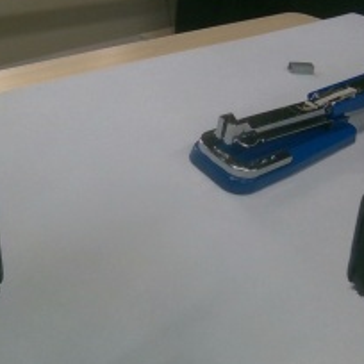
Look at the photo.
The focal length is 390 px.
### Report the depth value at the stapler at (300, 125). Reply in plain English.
From the lens, the stapler at (300, 125) is about 288 millimetres away.

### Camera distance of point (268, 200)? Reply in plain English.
The z-distance from the camera to point (268, 200) is 257 millimetres.

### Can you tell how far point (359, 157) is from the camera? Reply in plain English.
Point (359, 157) sits 308 millimetres from the camera.

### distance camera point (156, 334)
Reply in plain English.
Point (156, 334) appears at a camera distance of 175 millimetres.

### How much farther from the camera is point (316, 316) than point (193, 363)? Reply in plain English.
The range offset of point (316, 316) beyond point (193, 363) is 27 millimetres.

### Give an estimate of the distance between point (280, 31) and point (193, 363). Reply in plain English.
The distance separating point (280, 31) and point (193, 363) is roughly 469 millimetres.

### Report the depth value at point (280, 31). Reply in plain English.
Point (280, 31) has a depth from the camera of 527 millimetres.

